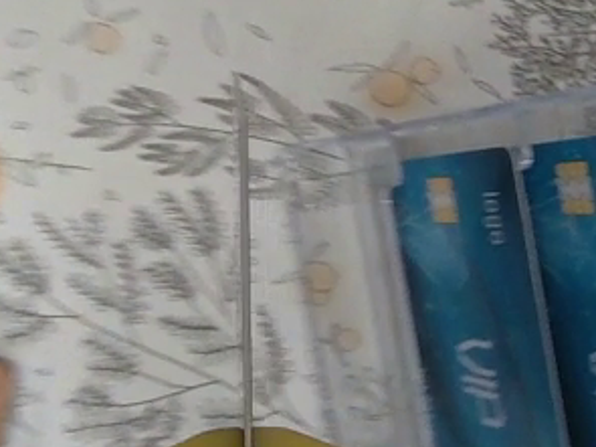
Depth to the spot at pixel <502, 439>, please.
The distance from the camera to the spot at pixel <502, 439> is 189 mm.

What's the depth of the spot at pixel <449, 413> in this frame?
The distance from the camera to the spot at pixel <449, 413> is 203 mm.

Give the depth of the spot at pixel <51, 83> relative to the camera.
Along the camera's viewing axis, the spot at pixel <51, 83> is 240 mm out.

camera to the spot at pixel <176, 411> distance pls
The estimated depth of the spot at pixel <176, 411> from the camera is 248 mm.

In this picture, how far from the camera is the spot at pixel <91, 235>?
Looking through the camera, the spot at pixel <91, 235> is about 244 mm away.

